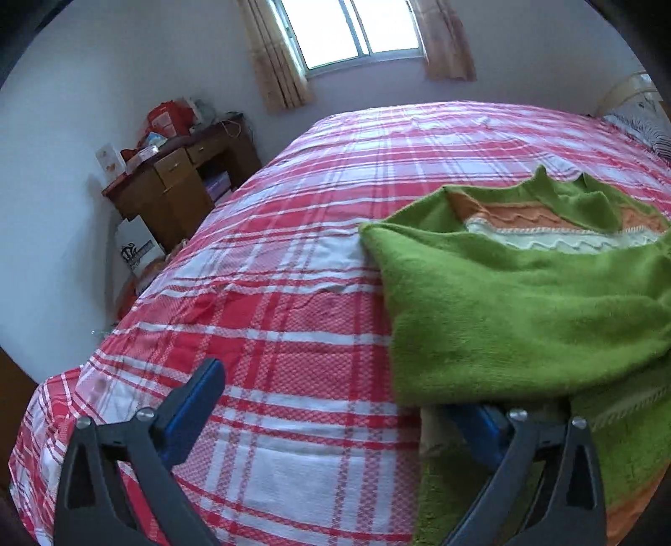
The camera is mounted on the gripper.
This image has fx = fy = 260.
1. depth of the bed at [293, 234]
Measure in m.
0.236 m
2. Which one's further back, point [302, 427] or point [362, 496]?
point [302, 427]
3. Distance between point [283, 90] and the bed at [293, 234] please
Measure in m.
1.889 m
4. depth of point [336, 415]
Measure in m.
0.111 m
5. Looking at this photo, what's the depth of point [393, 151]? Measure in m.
0.373 m
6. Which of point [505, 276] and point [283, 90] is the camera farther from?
point [283, 90]
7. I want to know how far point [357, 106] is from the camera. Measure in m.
1.564 m
